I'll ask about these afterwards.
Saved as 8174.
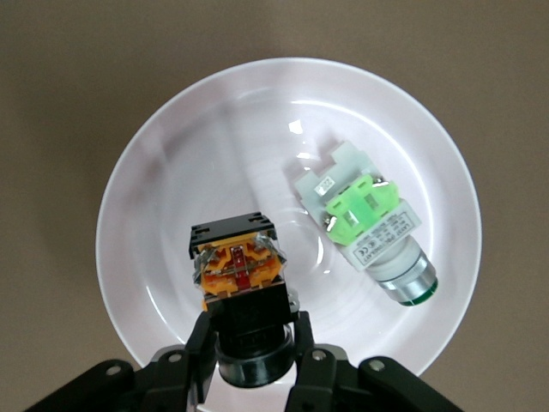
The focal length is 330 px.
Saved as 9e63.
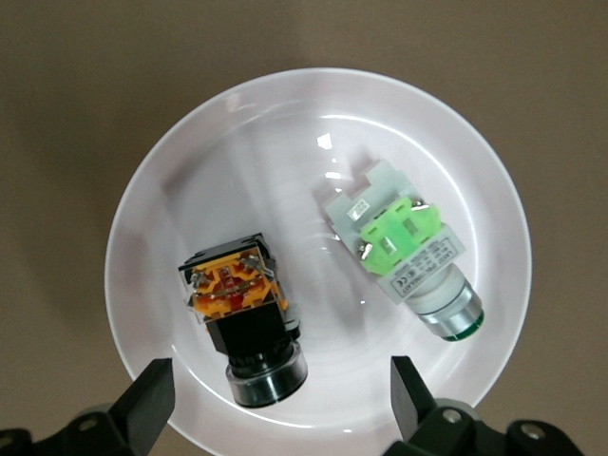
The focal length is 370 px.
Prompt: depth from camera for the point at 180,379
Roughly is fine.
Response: Approx. 17 cm.

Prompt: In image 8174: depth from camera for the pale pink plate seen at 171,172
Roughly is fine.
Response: Approx. 16 cm.

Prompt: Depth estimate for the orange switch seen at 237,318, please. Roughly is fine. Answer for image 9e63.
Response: Approx. 15 cm.

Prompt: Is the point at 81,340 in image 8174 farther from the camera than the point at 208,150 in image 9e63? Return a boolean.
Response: True

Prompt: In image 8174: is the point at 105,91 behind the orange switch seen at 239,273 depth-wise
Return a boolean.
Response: True

